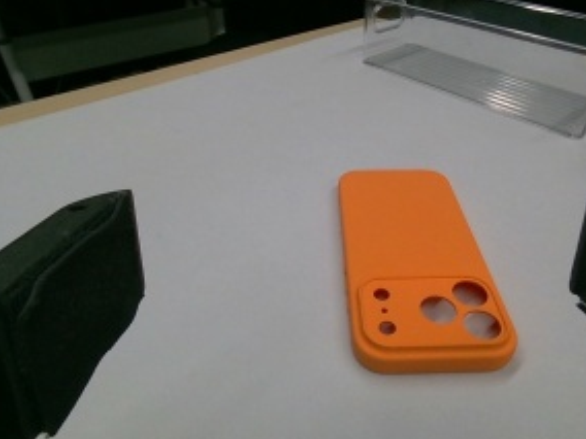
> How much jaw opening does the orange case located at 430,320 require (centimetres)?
7.4
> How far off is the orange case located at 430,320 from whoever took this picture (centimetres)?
21.2
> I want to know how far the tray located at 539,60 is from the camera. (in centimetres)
37.1
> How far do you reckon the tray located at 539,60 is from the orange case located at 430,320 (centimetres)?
26.9
